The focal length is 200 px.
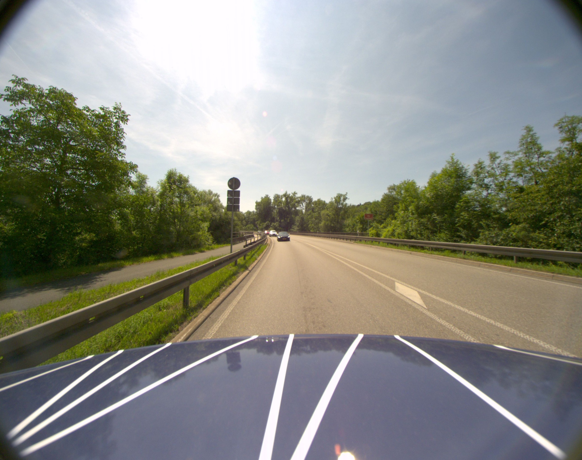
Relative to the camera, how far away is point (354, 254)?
13.6 metres

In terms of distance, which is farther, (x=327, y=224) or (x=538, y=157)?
(x=327, y=224)

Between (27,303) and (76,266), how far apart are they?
15.1ft

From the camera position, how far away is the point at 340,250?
618 inches

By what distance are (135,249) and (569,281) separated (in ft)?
56.3

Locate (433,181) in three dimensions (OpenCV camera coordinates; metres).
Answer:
(10.43, -3.72, 15.06)

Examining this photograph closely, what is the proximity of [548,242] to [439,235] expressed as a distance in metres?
5.24

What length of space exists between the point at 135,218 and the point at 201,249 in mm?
6844

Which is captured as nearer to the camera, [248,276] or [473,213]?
[248,276]

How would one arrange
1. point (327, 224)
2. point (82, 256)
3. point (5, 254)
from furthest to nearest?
point (327, 224), point (82, 256), point (5, 254)

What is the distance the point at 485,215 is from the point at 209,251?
16889mm

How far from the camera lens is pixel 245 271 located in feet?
26.5

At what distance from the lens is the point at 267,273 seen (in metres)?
8.12

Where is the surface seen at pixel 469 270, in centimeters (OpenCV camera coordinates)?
(659, 143, 761)

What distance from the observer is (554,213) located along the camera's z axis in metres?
8.26

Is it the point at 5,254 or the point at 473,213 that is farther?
the point at 473,213

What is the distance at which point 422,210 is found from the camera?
1669 cm

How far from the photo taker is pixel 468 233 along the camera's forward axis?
11.8 metres

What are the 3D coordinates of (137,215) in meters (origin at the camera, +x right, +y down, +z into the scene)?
(-7.91, -0.86, 10.43)

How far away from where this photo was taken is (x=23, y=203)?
6.61 meters

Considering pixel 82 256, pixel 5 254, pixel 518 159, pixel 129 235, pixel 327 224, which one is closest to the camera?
pixel 5 254

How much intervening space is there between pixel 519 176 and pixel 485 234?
4.86 m

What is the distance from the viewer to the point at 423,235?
48.8 ft
